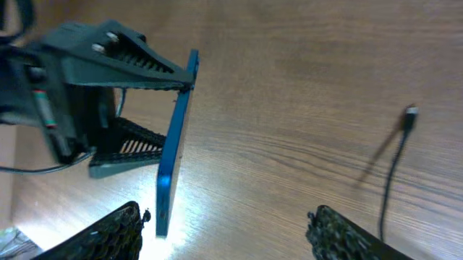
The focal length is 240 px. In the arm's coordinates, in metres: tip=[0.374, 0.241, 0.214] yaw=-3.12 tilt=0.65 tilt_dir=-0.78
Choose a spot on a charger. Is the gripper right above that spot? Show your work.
Charger: pixel (409, 114)
Spot straight below the gripper: (314, 161)
Gap right in the picture ≈ 0.095 m
Gap up in the picture ≈ 0.054 m
Picture right, in the arm's axes = (cos(yaw), sin(yaw)) = (cos(-3.12), sin(-3.12)) = (-1.000, -0.022)
Picture up, in the arm's axes = (-sin(yaw), cos(yaw)) = (0.022, -1.000)
Move = gap right · picture right + gap up · picture up = 0.095 · (-1.000, -0.022) + 0.054 · (0.022, -1.000) = (-0.094, -0.056) m
New position = tip + move = (0.374, 0.241) + (-0.094, -0.056) = (0.280, 0.185) m
Distance to move = √((-0.094)² + (-0.056)²) = 0.109 m
Lined up (within 0.02 m)? 0.109 ≥ 0.02, so no
